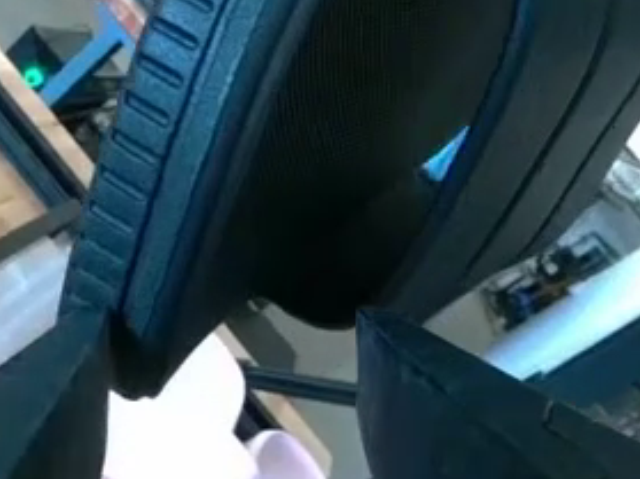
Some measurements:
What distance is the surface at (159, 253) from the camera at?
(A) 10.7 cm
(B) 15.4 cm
A
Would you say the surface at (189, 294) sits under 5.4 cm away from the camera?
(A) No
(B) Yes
A
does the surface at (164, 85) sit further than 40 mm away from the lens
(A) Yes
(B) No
A
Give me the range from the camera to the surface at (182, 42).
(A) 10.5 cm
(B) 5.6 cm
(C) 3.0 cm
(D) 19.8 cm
A
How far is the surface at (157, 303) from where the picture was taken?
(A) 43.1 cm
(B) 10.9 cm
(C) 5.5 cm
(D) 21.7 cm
B
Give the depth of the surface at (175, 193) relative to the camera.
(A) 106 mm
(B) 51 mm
A
